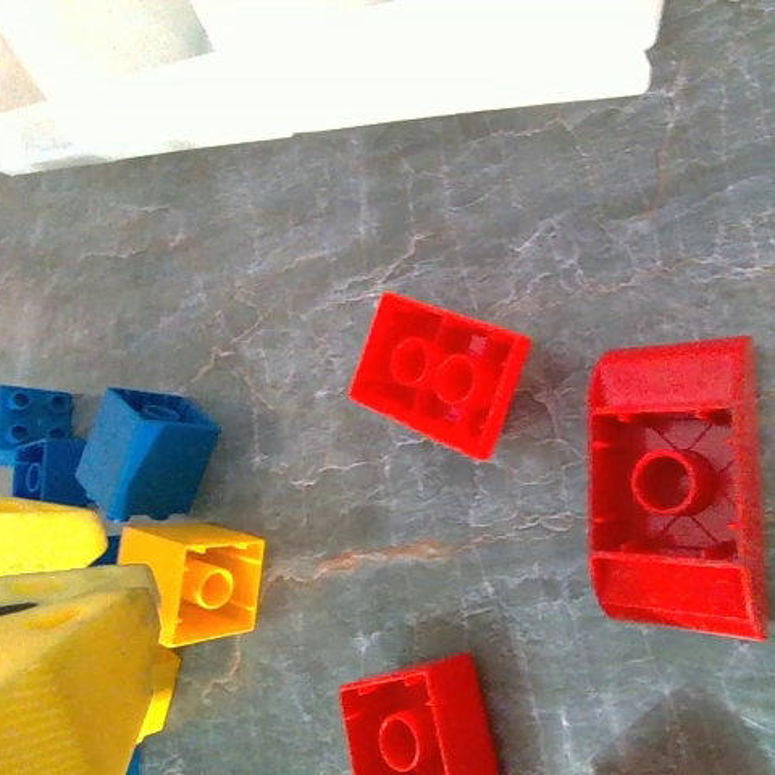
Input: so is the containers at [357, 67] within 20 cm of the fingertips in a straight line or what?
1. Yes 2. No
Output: 1
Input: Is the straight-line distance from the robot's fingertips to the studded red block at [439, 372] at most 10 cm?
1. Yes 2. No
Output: 1
